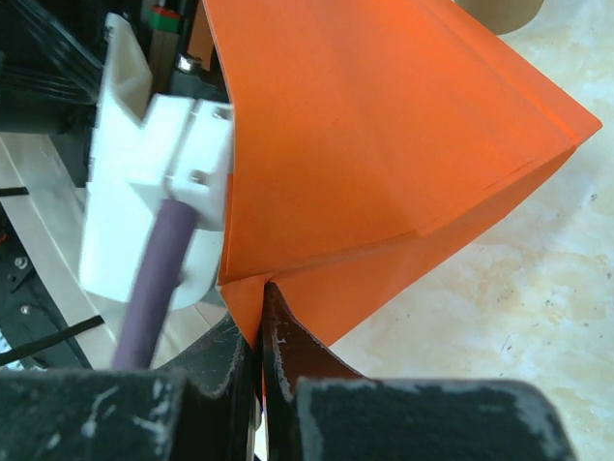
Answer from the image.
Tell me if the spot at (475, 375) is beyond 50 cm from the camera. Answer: no
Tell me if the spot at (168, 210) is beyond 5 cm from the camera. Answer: yes
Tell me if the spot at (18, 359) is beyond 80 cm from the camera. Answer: no
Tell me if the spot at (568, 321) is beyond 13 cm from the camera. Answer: yes
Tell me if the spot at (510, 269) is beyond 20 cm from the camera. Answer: yes
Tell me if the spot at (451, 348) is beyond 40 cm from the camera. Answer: no
